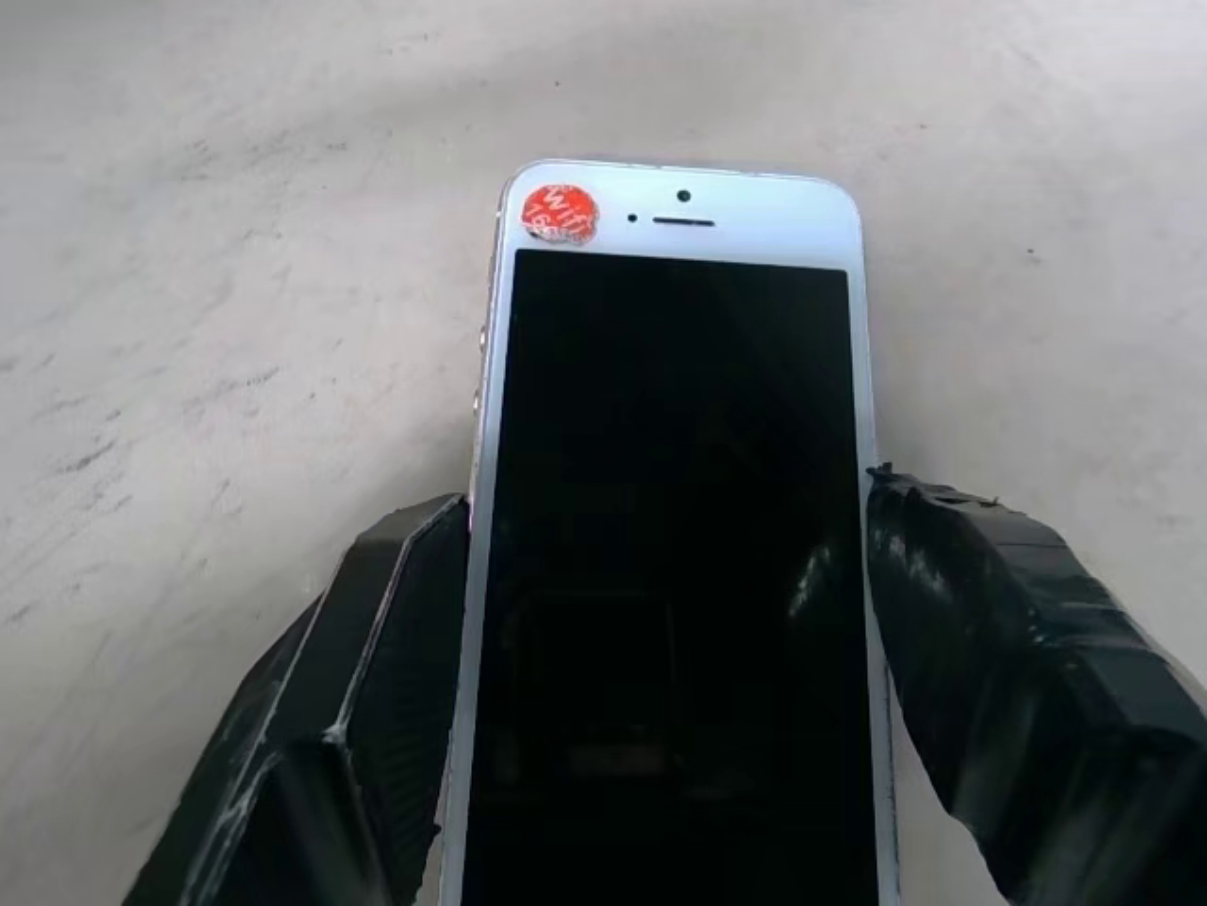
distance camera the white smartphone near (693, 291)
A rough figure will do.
11 centimetres

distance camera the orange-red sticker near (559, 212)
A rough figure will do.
11 centimetres

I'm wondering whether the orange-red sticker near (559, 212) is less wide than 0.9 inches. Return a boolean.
true

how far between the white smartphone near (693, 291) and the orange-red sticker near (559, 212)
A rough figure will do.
2 centimetres

